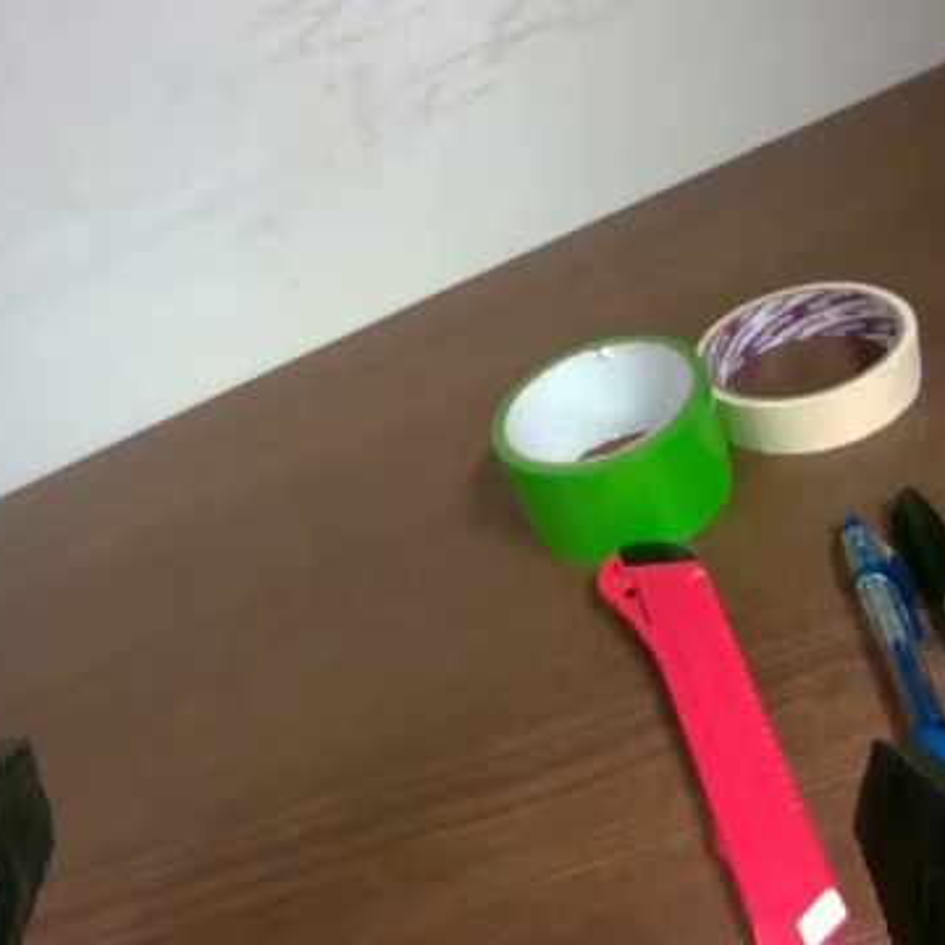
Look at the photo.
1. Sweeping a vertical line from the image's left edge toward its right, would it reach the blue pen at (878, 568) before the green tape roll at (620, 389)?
no
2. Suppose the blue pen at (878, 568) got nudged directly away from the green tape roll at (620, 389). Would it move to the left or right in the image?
right
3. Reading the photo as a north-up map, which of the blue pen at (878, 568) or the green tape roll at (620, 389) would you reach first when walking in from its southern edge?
the blue pen
